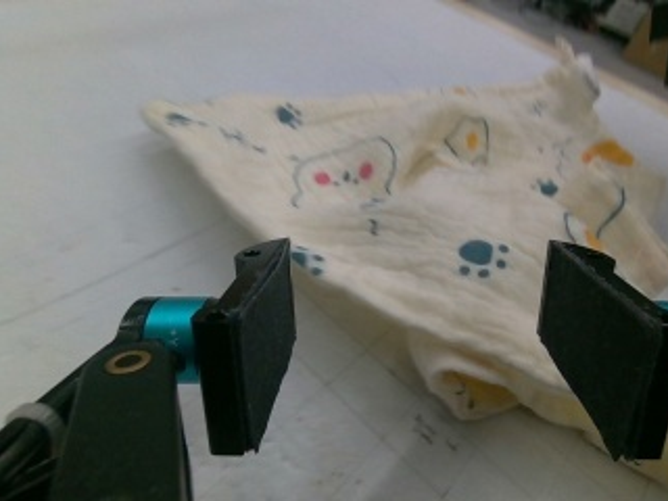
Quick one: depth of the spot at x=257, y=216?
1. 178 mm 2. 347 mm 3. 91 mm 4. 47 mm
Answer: 1
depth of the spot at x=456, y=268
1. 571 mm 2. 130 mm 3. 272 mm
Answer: 2
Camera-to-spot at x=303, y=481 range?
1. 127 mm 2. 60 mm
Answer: 1
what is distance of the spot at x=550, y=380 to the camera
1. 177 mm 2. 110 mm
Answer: 2
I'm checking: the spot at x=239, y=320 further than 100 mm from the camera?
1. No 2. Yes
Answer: 1
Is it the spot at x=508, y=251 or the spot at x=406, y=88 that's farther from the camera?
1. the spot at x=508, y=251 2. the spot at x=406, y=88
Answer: 2
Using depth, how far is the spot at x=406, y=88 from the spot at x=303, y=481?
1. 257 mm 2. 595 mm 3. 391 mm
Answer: 1
